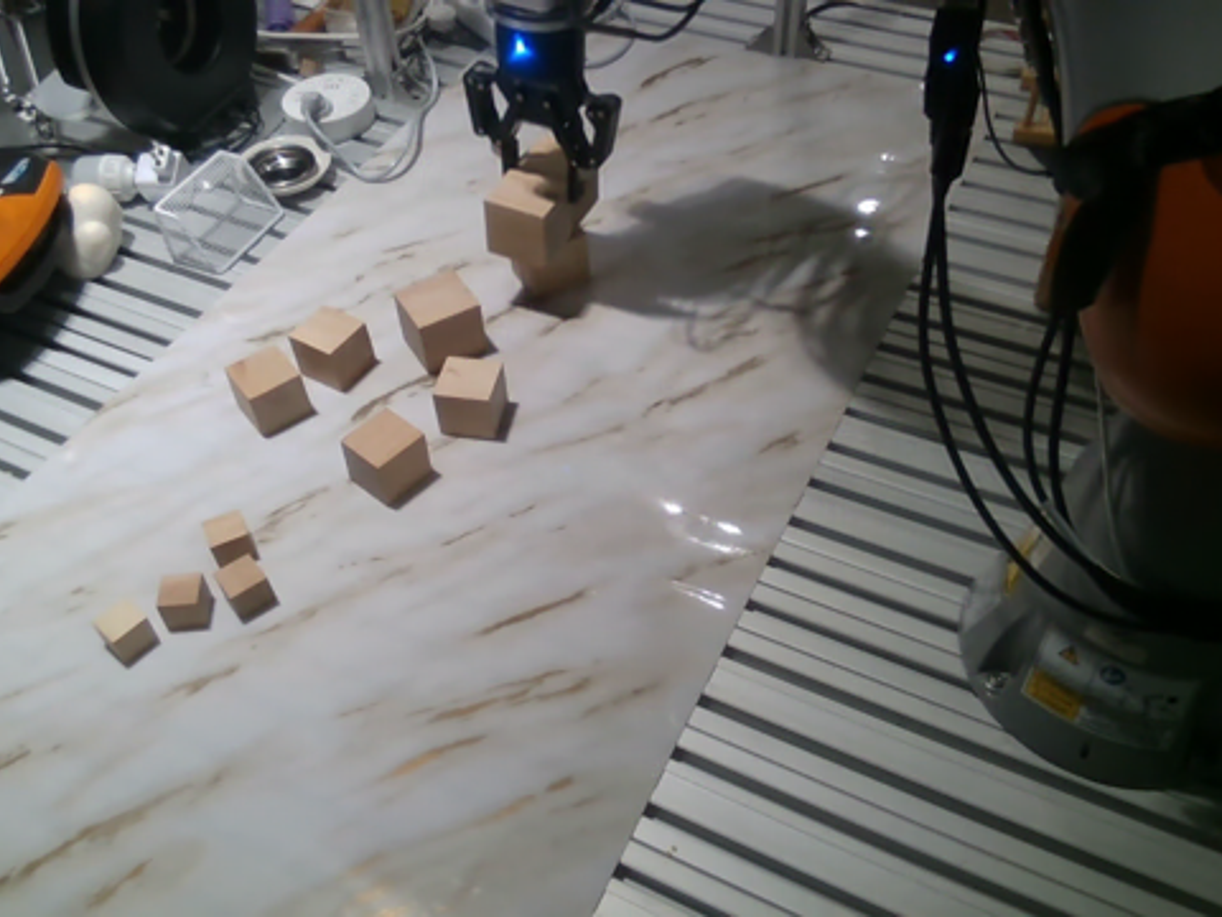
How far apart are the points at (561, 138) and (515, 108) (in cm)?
4.7
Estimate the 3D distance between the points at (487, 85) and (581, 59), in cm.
9.8
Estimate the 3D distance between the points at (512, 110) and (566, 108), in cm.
5.1
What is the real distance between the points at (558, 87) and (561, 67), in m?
0.030
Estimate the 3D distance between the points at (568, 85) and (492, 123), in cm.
10.0
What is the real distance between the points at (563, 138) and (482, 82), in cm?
8.9
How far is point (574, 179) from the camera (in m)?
1.043
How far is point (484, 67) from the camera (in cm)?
101.9
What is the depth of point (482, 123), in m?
1.044
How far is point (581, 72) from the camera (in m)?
0.980
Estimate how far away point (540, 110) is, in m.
1.009
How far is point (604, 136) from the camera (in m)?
0.998
